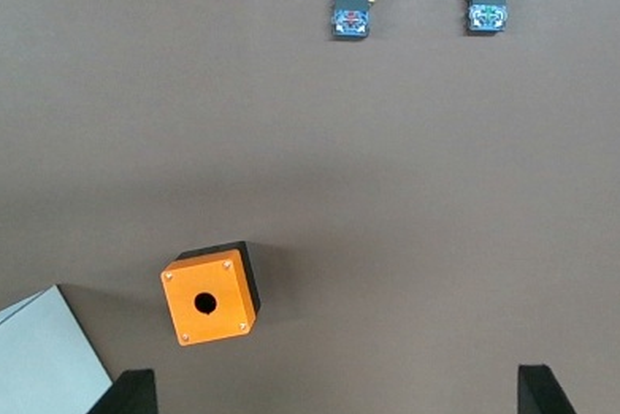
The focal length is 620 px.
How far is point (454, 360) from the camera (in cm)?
66.9
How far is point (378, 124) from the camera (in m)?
0.628
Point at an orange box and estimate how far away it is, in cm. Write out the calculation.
Position in the image: (213, 302)
Edge pixels: (201, 250), (221, 338)
Apparent span = sqrt((221 - 201)**2 + (338 - 250)**2) = 90 px
Actual span ~ 8.8 cm
Distance from the camera = focal length * actual span / apparent span = 620 * 8.8 / 90 = 60.6 cm
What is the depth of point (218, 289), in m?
0.592
